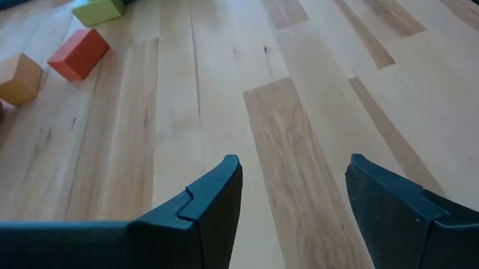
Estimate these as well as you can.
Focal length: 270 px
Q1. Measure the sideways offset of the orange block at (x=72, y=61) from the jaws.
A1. 24.2cm to the left.

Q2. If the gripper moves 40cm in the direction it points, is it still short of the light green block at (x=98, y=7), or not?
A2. No.

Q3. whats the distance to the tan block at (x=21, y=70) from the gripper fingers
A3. Roughly 38.5cm.

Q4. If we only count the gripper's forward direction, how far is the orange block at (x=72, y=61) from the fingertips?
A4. Roughly 22.2cm.

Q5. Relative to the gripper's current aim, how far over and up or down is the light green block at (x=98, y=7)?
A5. 25.8cm to the left, then 8.0cm up.

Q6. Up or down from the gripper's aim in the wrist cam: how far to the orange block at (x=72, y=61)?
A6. 1.6cm up.

